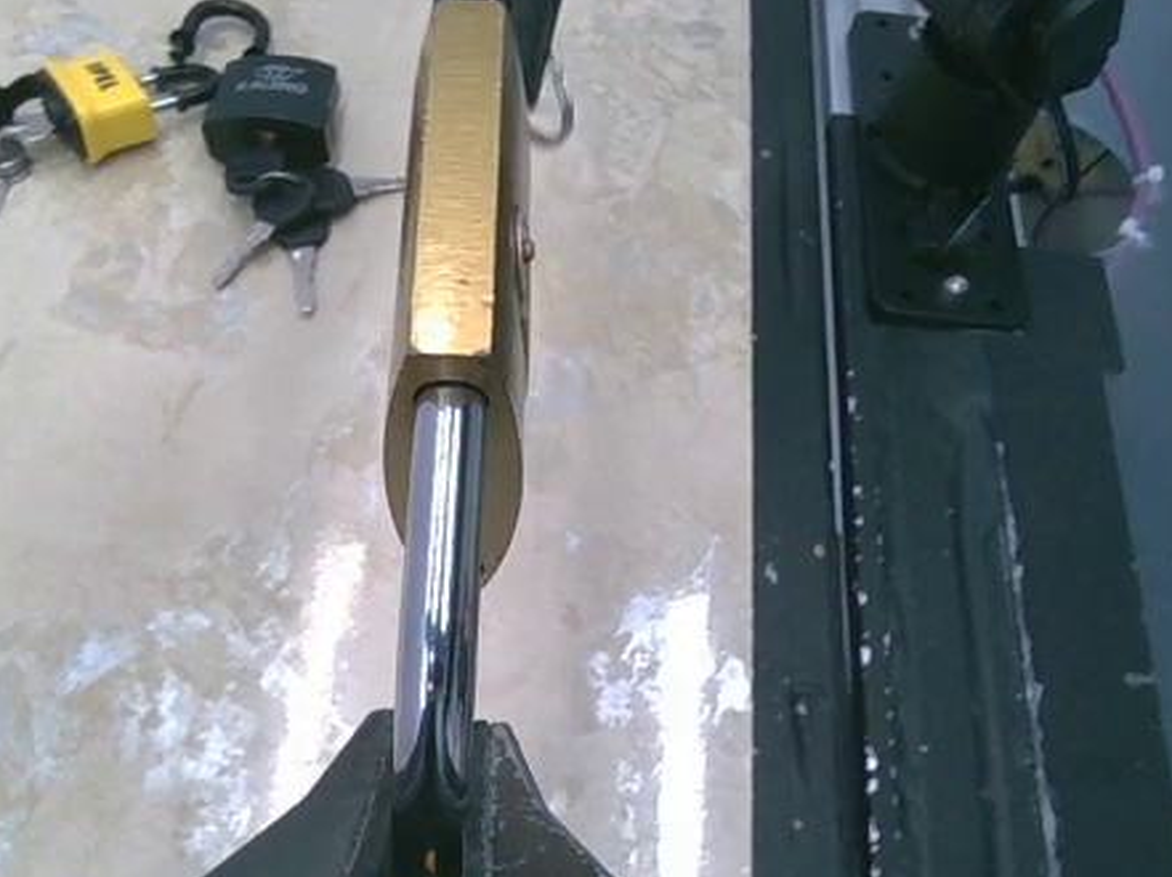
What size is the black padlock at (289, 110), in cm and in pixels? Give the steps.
Actual size ~ 5.6 cm
Edges: (209, 107), (336, 112)
Size in the image = sqrt((336 - 209)**2 + (112 - 107)**2) = 127 px
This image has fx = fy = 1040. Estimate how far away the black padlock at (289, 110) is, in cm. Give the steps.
Depth = focal length * actual size / size in the image = 1040 * 5.6 / 127 = 45.9 cm
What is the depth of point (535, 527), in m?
0.406
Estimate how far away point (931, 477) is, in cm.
42.3
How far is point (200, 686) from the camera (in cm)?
36.9
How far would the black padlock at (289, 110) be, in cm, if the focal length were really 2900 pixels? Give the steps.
Depth = focal length * actual size / size in the image = 2900 * 5.6 / 127 = 127.9 cm
